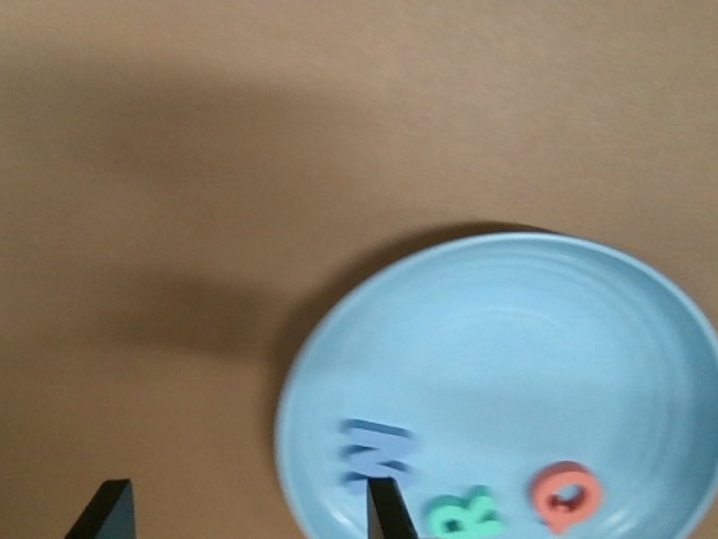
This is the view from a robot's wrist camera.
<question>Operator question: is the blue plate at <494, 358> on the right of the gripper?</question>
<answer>yep</answer>
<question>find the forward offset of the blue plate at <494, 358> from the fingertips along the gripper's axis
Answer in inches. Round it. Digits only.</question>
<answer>4</answer>
